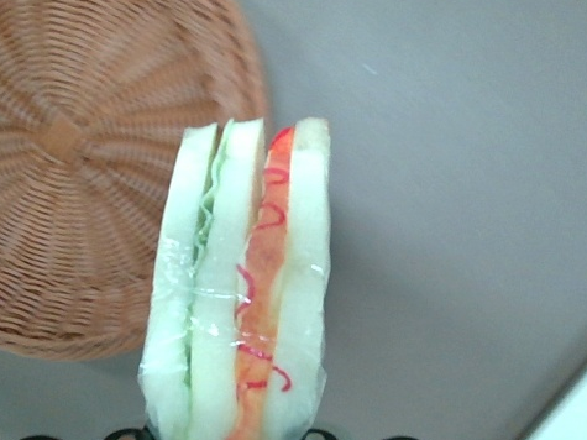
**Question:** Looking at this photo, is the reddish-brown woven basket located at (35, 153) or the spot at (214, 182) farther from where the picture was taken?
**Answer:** reddish-brown woven basket located at (35, 153)

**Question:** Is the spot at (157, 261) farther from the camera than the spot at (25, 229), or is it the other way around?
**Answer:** spot at (25, 229)

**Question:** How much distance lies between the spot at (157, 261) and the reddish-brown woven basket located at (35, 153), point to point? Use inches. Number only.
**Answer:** 10.2

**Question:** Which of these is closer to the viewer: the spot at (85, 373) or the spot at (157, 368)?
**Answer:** spot at (157, 368)

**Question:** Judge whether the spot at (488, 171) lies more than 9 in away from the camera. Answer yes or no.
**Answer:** Yes

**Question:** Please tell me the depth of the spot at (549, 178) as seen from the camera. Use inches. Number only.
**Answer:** 12.9

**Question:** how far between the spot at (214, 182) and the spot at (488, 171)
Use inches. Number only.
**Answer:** 9.7

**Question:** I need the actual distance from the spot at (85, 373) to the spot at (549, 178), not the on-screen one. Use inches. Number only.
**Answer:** 14.7

